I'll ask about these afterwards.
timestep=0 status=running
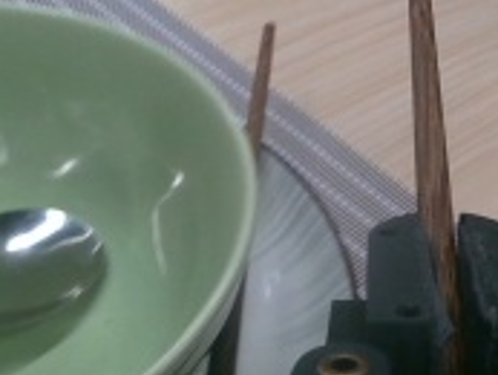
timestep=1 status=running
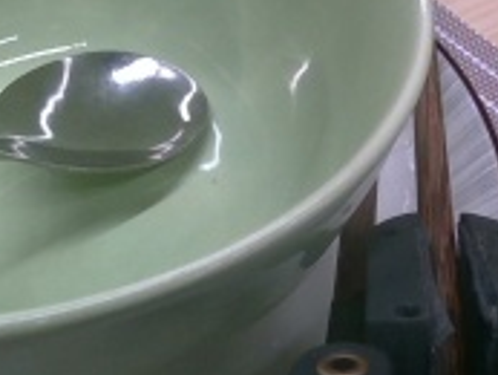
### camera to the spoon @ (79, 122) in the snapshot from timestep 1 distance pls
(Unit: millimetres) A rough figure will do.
About 145 mm from the camera.

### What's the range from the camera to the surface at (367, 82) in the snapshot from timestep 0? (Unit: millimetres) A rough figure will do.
About 288 mm from the camera.

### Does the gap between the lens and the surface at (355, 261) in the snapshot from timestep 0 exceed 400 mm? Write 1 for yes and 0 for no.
0

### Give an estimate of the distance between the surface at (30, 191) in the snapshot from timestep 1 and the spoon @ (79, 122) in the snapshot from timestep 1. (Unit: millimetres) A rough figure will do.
Looks like 20 mm.

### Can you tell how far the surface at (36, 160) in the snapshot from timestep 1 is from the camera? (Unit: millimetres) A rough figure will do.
132 mm or so.

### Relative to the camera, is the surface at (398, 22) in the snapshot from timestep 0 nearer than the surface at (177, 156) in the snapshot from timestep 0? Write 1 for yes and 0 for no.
0

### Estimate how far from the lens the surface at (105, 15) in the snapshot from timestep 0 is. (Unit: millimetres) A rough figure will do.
Depth: 311 mm.

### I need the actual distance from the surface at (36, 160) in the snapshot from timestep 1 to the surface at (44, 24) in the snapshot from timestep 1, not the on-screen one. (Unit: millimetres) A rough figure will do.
45 mm

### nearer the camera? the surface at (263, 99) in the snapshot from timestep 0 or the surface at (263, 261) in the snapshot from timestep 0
The surface at (263, 261) in the snapshot from timestep 0, I think.

